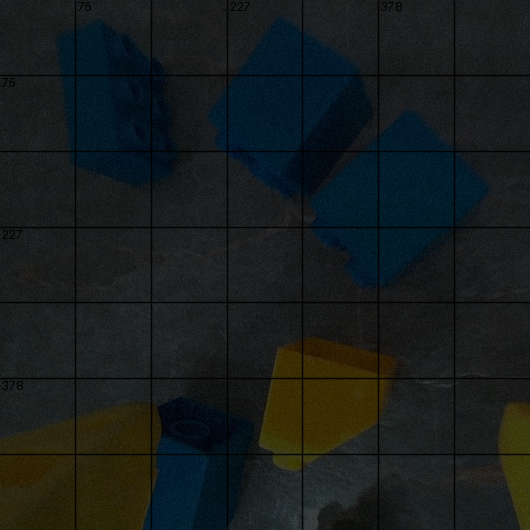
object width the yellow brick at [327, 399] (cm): 3.1
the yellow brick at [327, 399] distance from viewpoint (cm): 11.8
